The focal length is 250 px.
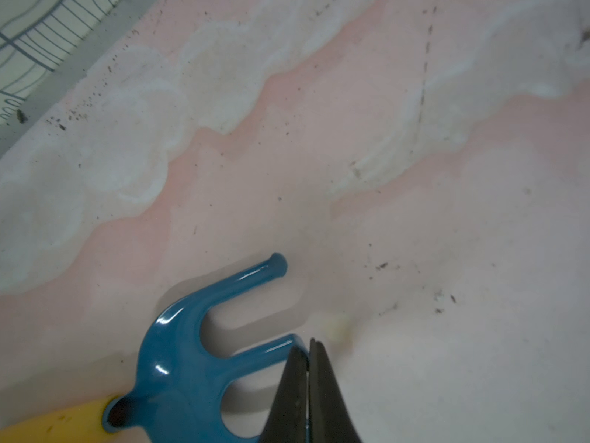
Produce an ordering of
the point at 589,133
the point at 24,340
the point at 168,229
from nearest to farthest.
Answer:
the point at 589,133
the point at 168,229
the point at 24,340

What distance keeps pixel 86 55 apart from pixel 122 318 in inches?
6.07

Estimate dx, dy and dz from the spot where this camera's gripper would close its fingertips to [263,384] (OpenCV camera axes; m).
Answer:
(-0.019, 0.023, 0.023)

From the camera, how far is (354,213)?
0.11m

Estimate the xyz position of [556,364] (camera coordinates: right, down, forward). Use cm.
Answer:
(10.0, 5.0, 9.1)

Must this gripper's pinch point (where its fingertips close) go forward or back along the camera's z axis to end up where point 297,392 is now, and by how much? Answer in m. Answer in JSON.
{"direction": "back", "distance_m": 0.025}

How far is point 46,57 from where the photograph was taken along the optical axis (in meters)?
0.16

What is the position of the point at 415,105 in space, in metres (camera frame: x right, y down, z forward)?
(0.051, -0.046, 0.103)

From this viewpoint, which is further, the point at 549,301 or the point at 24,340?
the point at 24,340

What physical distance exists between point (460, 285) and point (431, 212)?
0.097 feet

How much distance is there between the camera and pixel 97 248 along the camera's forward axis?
14.3 cm

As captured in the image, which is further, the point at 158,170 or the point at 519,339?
the point at 158,170

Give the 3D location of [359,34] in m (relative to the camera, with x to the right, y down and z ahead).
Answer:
(0.029, -0.078, 0.108)

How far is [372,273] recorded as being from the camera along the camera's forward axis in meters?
0.11

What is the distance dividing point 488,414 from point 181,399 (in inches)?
5.21

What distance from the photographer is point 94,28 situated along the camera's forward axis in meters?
0.16

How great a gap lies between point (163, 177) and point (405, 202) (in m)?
0.12

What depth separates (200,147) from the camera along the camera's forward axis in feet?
0.42

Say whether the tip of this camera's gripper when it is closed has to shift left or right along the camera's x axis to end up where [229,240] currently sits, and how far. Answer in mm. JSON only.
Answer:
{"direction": "left", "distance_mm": 36}

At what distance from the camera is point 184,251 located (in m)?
0.13

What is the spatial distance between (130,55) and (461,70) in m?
0.17

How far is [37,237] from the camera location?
6.07 inches

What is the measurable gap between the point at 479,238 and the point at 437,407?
0.07 m

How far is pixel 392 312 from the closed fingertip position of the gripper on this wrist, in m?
0.04

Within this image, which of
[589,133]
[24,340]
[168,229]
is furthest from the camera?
[24,340]

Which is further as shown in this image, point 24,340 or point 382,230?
point 24,340

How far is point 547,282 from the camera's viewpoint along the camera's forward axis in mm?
92
